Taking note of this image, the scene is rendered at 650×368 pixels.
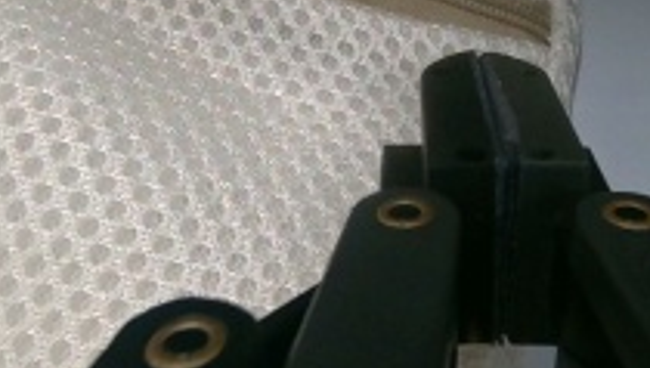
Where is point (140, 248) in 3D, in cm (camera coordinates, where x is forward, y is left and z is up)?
(10.1, 2.5, -0.9)

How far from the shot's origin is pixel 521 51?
4.28 inches

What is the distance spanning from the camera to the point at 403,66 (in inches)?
4.10

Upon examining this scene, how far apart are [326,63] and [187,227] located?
0.033 meters

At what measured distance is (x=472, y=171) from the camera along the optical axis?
72 mm

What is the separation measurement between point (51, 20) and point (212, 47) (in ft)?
0.091

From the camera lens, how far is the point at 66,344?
0.316 feet

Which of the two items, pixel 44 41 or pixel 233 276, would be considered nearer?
pixel 233 276

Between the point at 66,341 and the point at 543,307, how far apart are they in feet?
0.204

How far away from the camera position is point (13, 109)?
0.111 metres

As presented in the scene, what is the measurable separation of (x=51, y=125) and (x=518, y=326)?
76 millimetres

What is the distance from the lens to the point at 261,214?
0.101m

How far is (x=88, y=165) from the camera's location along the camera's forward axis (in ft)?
0.351

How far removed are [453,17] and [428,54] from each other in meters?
0.011

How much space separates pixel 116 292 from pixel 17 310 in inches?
0.53

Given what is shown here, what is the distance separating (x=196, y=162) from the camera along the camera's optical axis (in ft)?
0.347

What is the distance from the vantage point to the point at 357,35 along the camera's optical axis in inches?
4.35

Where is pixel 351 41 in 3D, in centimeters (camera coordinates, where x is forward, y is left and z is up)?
(11.0, -0.5, 2.4)

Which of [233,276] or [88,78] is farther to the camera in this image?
[88,78]

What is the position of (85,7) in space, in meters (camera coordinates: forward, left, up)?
(0.118, 0.040, 0.030)

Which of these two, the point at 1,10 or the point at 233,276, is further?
the point at 1,10
